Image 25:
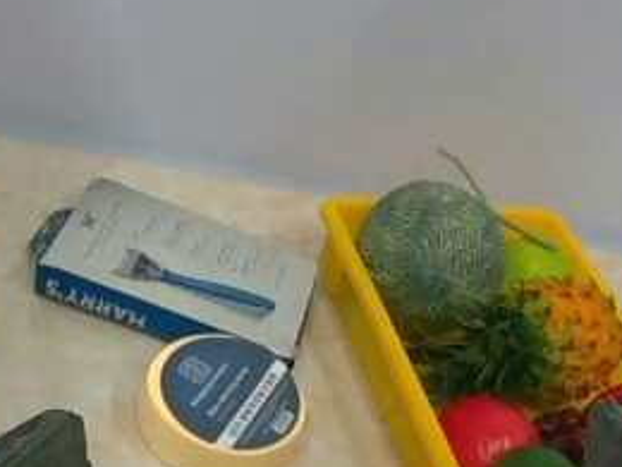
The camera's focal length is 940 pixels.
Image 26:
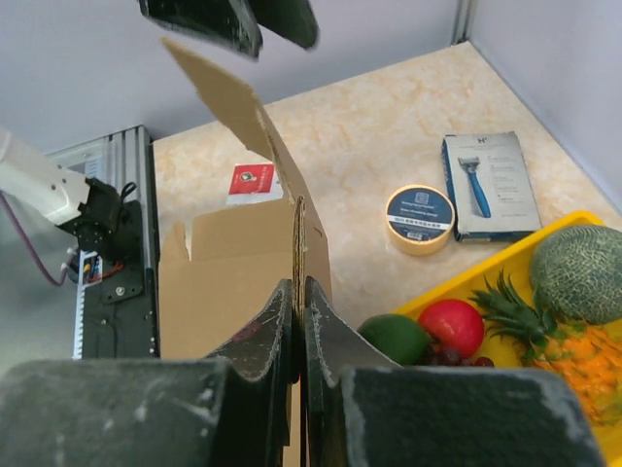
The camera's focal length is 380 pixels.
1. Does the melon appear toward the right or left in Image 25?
right
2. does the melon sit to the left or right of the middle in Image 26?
right
